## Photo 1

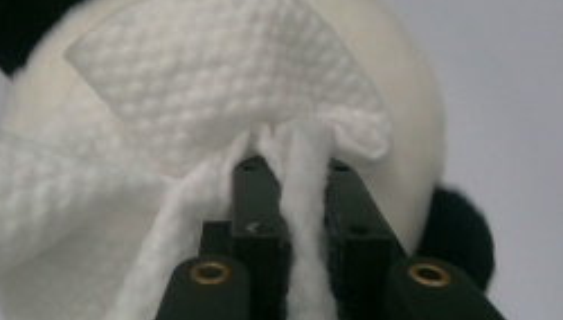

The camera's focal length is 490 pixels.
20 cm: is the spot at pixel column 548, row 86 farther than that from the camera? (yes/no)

yes

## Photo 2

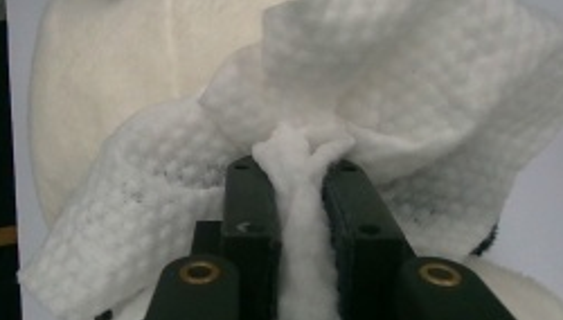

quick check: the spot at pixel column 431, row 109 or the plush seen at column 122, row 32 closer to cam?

the spot at pixel column 431, row 109

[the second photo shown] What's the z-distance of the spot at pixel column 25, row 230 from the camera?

roughly 20.7 cm

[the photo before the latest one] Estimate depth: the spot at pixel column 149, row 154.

roughly 10.1 cm

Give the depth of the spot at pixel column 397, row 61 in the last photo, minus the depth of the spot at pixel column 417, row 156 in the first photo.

-2.1 cm

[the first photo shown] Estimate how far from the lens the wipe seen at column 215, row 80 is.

roughly 9.6 cm

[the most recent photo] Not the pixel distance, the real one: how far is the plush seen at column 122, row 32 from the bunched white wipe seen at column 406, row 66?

roughly 7.2 cm

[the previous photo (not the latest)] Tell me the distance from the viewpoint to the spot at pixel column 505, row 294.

roughly 19.0 cm

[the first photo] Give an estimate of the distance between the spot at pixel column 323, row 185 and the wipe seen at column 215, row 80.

roughly 3.0 cm

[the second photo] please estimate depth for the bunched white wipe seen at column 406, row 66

roughly 9.6 cm

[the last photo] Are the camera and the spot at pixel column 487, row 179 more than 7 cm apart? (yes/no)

yes

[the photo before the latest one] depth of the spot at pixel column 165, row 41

roughly 9.6 cm

